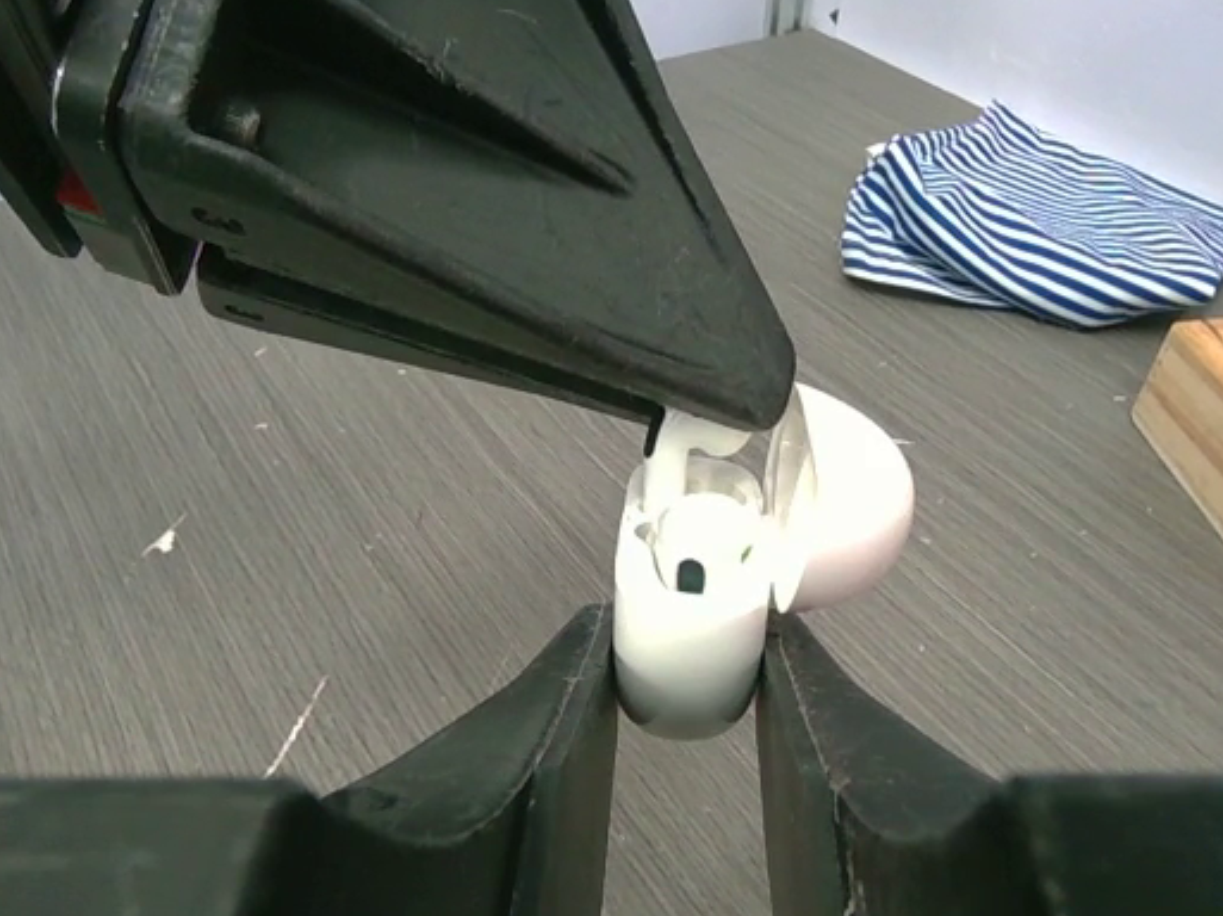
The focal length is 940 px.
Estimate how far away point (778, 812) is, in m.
0.099
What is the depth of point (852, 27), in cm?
79.7
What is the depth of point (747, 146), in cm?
61.6
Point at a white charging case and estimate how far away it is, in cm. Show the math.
Position in the image: (678, 626)
Edge pixels: (616, 652), (857, 410)
Span in pixels = sqrt((857 - 616)**2 + (652 - 410)**2) = 342 px
True span ~ 4.6 cm
Depth = focal length * true span / span in pixels = 940 * 4.6 / 342 = 12.6 cm
